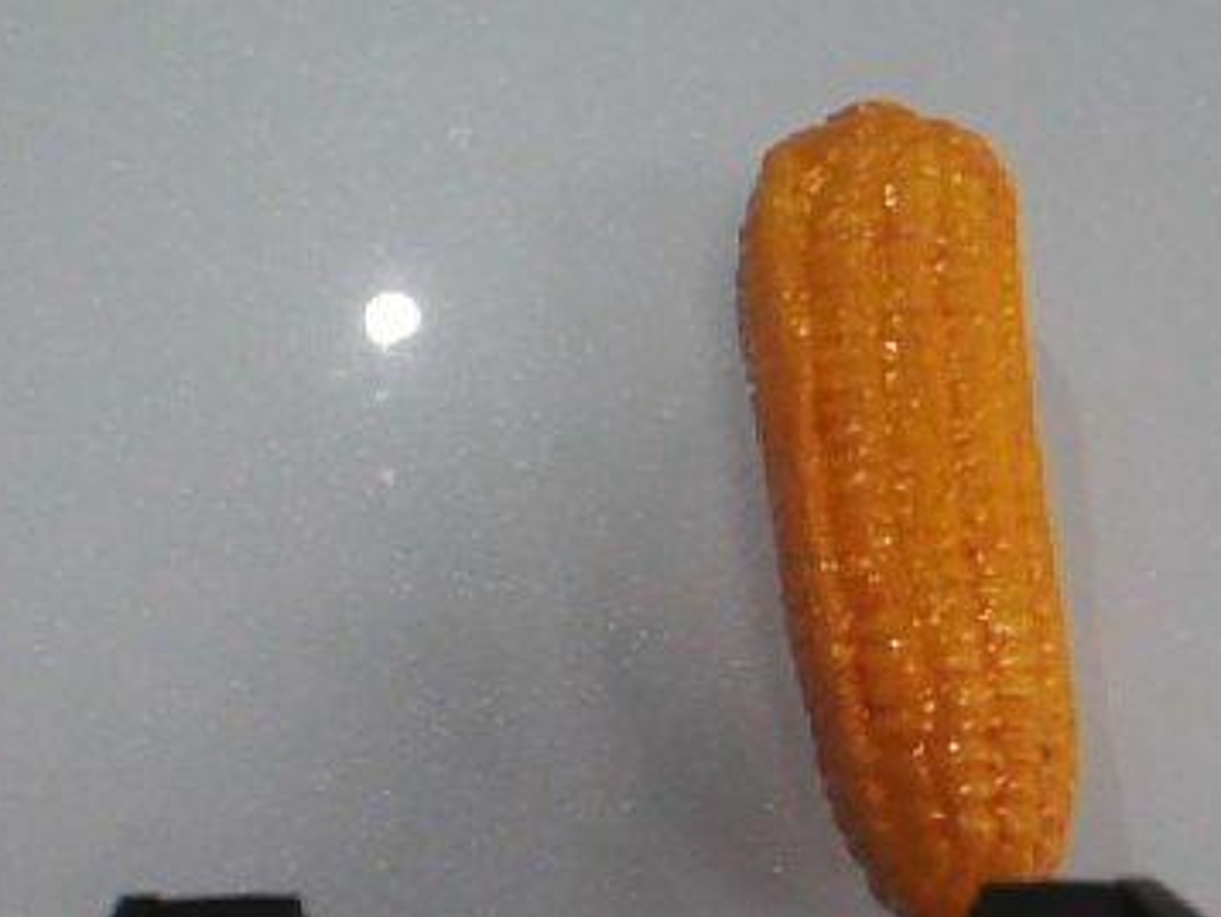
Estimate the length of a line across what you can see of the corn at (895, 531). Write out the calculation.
Actual size ≈ 3.9 cm
Edges: (778, 545), (1043, 514)
Size in pixels = sqrt((1043 - 778)^2 + (545 - 514)^2) = 267 px
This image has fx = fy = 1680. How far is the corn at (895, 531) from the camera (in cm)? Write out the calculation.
Distance = focal length * actual size / size in pixels = 1680 * 3.9 / 267 = 24.5 cm
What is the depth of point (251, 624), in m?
0.296
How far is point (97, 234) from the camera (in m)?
0.330
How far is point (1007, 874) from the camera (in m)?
0.233
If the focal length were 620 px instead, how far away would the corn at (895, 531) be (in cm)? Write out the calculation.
Distance = focal length * actual size / size in pixels = 620 * 3.9 / 267 = 9.1 cm
